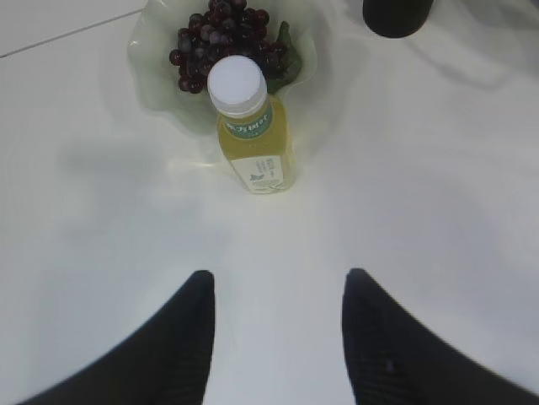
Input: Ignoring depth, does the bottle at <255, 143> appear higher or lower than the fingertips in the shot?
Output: higher
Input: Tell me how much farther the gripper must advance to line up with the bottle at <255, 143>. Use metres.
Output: approx. 0.229 metres
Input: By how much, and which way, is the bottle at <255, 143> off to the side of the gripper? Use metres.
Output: 0.016 metres left
